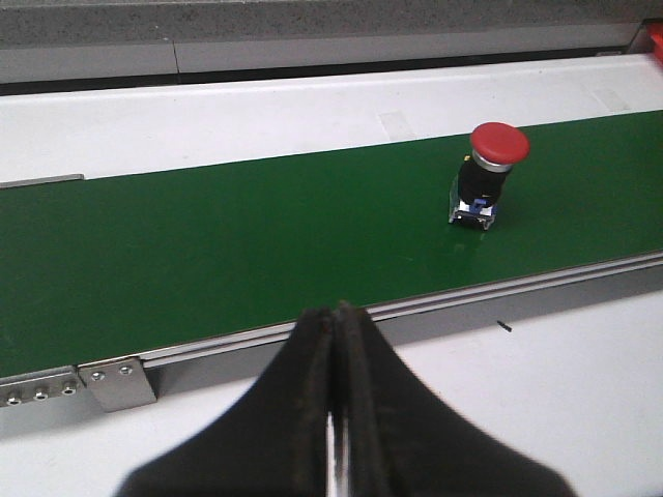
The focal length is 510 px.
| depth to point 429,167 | 0.419 m |
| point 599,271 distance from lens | 0.379 m |
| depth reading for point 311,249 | 0.357 m |
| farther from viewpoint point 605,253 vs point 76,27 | point 76,27 |
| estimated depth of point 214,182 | 0.389 m |
